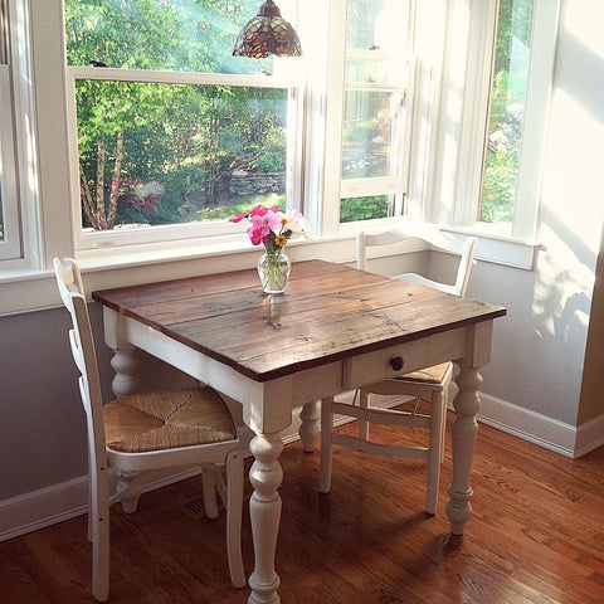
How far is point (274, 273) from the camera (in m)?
2.51
